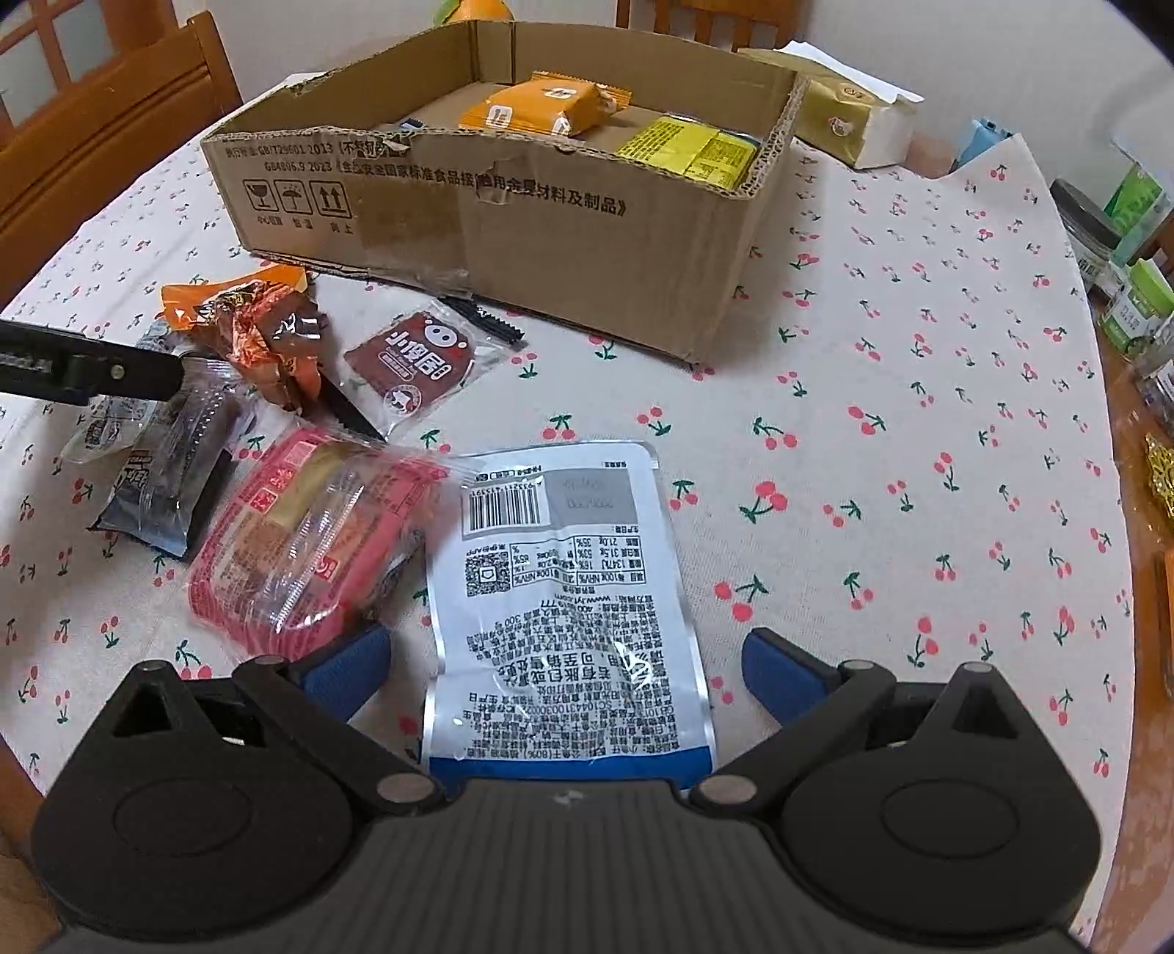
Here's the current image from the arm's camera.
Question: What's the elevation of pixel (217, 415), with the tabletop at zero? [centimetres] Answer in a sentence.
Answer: It's 2.0 centimetres up.

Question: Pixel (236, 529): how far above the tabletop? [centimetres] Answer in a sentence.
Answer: Its height is 2.1 centimetres.

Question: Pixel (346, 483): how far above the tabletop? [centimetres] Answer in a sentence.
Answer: It's 2.1 centimetres up.

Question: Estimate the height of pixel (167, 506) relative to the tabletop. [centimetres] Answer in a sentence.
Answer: It's 1.9 centimetres up.

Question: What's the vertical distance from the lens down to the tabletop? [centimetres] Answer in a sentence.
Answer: It's 15.2 centimetres up.

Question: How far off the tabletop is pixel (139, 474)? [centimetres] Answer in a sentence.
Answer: Its height is 2.3 centimetres.

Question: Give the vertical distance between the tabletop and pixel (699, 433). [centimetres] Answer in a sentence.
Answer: Its height is 0.0 centimetres.

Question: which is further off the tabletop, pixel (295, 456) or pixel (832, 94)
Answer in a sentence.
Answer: Pixel (832, 94) is higher.

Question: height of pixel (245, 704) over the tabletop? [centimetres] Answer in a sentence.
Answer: Its height is 7.2 centimetres.

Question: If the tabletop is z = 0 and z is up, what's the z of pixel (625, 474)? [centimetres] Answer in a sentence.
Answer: Its height is 0.0 centimetres.

